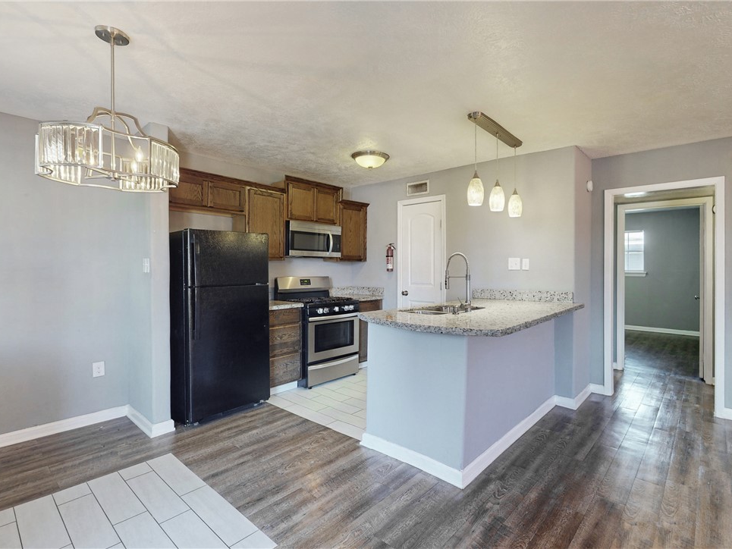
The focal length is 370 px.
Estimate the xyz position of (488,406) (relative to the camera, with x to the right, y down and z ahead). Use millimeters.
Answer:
(803, 865, 2463)

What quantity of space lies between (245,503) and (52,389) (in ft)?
6.34

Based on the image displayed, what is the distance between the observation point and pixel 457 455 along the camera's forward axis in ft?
7.33

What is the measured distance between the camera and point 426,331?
7.07 ft

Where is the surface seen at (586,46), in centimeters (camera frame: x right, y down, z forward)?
(110, -114, 189)

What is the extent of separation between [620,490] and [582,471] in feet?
0.74

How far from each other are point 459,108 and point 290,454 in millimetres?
2679

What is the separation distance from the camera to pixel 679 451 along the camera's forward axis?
8.77 ft

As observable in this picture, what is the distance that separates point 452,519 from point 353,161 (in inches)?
128

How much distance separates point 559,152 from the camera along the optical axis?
11.5 ft

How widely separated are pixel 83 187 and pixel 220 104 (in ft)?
4.59

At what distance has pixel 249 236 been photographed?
10.8ft

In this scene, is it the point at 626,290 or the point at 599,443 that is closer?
the point at 599,443

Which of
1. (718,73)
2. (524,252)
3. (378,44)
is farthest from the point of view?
(524,252)

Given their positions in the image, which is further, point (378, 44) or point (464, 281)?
point (464, 281)

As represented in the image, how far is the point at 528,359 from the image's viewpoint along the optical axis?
3.04m

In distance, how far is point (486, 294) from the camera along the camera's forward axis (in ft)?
13.0

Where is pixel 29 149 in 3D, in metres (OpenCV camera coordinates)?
(-2.49, -0.93, 2.66)

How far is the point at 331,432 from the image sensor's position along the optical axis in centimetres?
290

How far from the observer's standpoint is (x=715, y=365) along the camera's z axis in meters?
3.29

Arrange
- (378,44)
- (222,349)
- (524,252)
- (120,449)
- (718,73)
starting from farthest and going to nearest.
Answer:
(524,252) > (222,349) > (120,449) > (718,73) > (378,44)

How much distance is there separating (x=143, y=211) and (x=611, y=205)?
429cm

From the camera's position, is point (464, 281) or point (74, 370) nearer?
point (74, 370)
